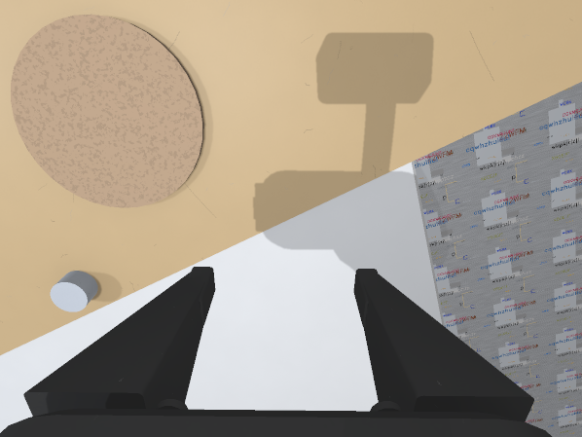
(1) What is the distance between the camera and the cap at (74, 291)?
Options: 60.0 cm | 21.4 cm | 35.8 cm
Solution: 21.4 cm
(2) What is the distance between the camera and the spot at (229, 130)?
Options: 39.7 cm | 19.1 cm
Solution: 19.1 cm
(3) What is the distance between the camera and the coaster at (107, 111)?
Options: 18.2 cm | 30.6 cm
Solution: 18.2 cm
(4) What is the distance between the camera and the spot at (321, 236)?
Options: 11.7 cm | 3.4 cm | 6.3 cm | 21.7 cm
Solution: 21.7 cm
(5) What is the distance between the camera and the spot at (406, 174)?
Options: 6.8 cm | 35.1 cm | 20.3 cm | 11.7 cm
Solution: 20.3 cm
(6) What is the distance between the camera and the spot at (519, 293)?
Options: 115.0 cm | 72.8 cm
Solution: 115.0 cm
